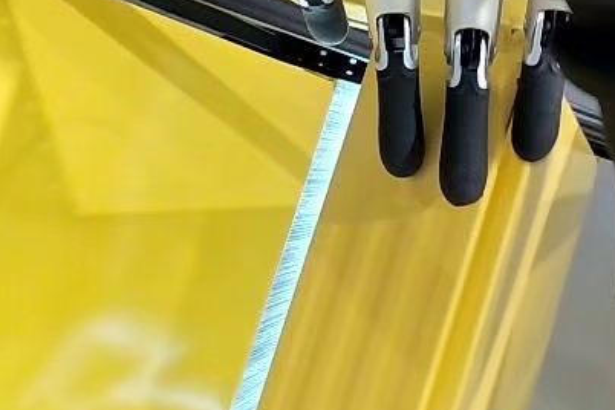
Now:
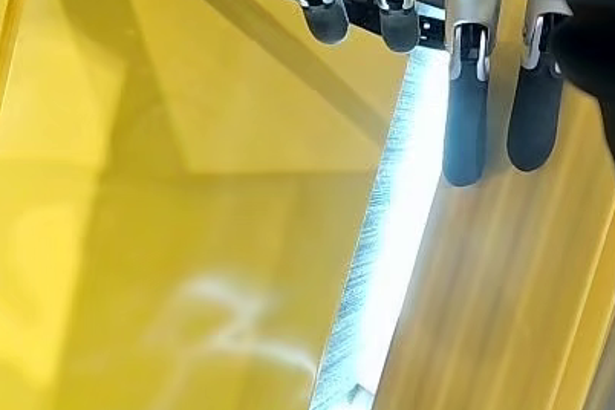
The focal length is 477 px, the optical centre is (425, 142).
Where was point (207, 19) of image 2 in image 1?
[106, 51]
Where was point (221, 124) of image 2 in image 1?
[119, 160]
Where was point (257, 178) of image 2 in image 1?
[160, 216]
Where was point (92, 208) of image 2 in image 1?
out of view
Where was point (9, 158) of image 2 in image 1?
out of view
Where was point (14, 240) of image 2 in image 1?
out of view
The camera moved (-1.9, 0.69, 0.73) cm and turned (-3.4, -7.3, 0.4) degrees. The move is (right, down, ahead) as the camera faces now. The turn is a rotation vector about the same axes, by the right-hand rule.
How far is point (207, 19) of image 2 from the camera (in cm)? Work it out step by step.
Same point in image 1: (106, 51)
Lens distortion: small
Corrected for the turn = (106, 51) rotated by (3.4, 7.3, -0.4) degrees = (184, 31)
Disparity in x = 184 - 207 = -23 px
Pixels from centre = 184 - 425 = -241 px
Depth = (focal length * move right - pixels from centre * move ahead) / disparity = (477 * (-1.9) - (-241) * 0.73) / (-23) = (-906.3 - (-175.93)) / (-23) = -730.37 / (-23) = 31.8 cm
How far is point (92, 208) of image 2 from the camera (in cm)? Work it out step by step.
Same point in image 1: out of view, so can't triangulate
Estimated depth: about 29.5 cm
